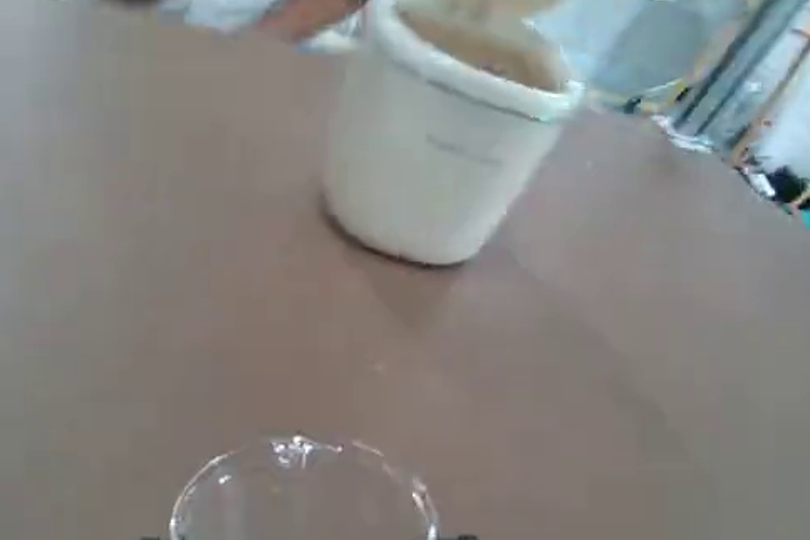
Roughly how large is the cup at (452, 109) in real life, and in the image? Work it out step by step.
True size: about 17.1 cm
Edges: (397, 256), (489, 14)
Size in pixels = sqrt((489 - 397)^2 + (256 - 14)^2) = 259 px
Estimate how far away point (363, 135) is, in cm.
38.8
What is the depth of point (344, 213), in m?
0.427
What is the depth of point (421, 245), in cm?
42.6
